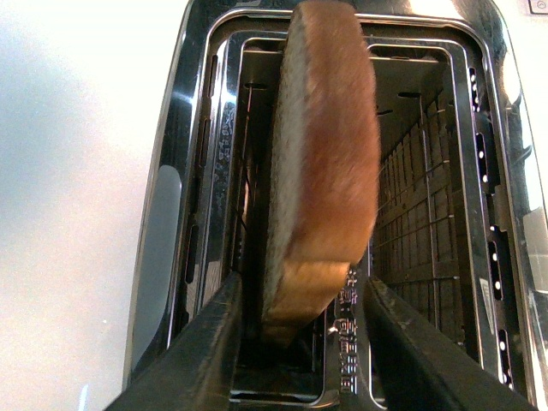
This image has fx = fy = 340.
Q: how far away is the toaster at 172,223 from the bread at 321,163
Measure in millimeters. No need to be exact. Format: JSON
A: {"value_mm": 75}
Q: Which is the far one, the toaster at 172,223 or the bread at 321,163? Format: JSON
A: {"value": "toaster"}
Q: Relative to the camera, is point 67,175 farther off than point 172,182? Format: JSON
A: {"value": true}
Q: Let me check the distance from point 197,38 to point 301,369. Measure in millimeters. No need to be exact. Format: JSON
A: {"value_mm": 142}
Q: What is the distance between the camera and point 301,369 (millimeters)? No need to be exact. Format: JSON
A: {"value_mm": 119}
Q: How far are point 172,182 and point 405,292 from each other (millimeters)? No need to be exact. Format: JSON
A: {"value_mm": 137}
Q: what depth is point 180,243 at
Measure in millimeters. No need to be exact. Format: JSON
A: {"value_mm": 121}
Q: Depth-wise, point 197,38 or point 405,292: which comes first? Format: JSON
A: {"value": "point 197,38"}
